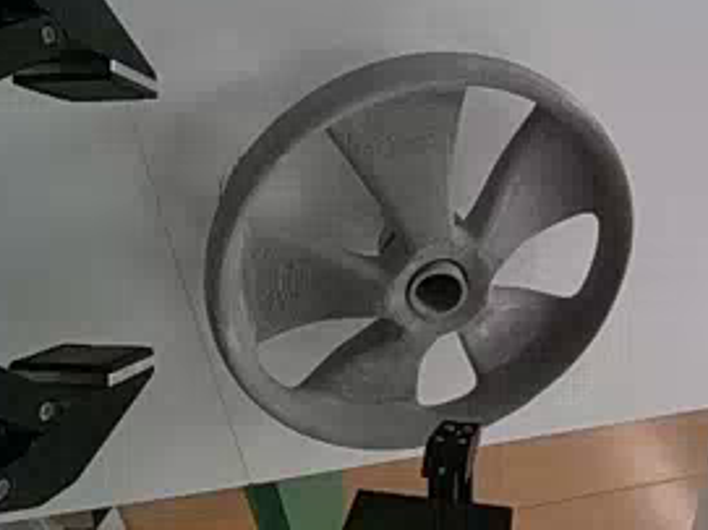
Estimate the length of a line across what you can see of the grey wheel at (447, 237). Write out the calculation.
Physical size ≈ 26.2 cm
Edge pixels: (209, 314), (625, 181)
Size in the image = √((625 − 209)² + (314 − 181)²) = 437 px
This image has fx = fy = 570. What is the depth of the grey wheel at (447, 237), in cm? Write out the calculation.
Depth = focal length × physical size ÷ size in the image = 570 × 26.2 ÷ 437 = 34.2 cm
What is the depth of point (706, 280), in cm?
52.9
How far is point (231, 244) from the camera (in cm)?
30.5
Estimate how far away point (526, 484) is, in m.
1.44
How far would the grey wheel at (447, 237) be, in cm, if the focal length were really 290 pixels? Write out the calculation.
Depth = focal length × physical size ÷ size in the image = 290 × 26.2 ÷ 437 = 17.4 cm
